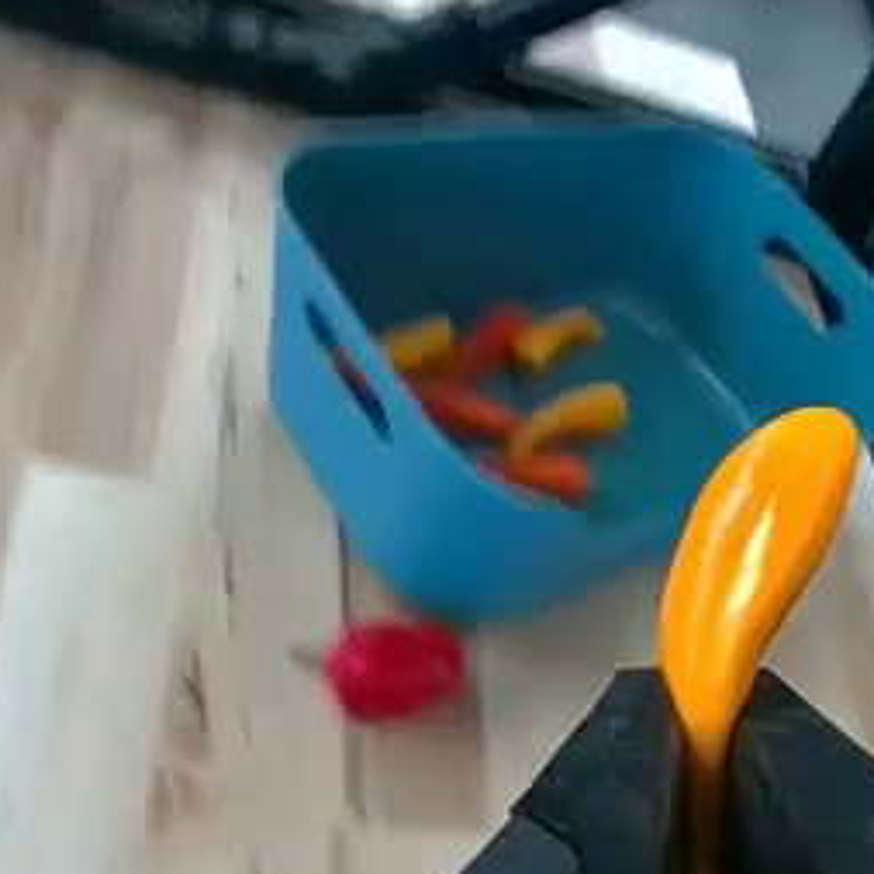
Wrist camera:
Camera distance of the blue basket at [623, 219] in centimetres?
Answer: 43.2cm.
How long is the red pepper at [392, 665] in actual size in centimetres?
Answer: 3.8cm.
I want to know how far the red pepper at [392, 665] is from the camera. (Unit: centimetres)
Answer: 29.9cm.
What's the grasp width for the red pepper at [392, 665] in centimetres?
Answer: 2.6cm.
